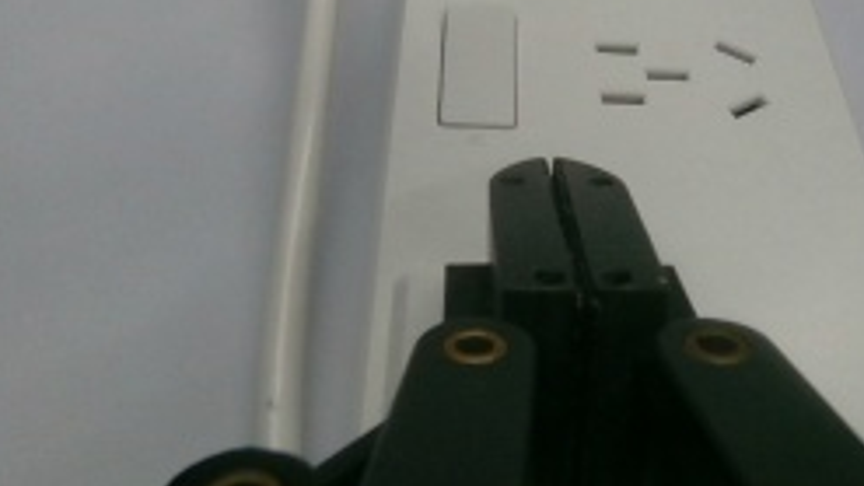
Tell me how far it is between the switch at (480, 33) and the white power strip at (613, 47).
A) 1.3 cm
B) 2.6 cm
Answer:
B
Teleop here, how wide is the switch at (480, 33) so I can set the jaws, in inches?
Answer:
0.5 in
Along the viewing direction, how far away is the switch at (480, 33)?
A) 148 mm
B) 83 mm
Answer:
A
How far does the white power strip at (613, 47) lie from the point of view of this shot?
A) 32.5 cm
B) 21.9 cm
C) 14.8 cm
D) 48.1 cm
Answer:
C
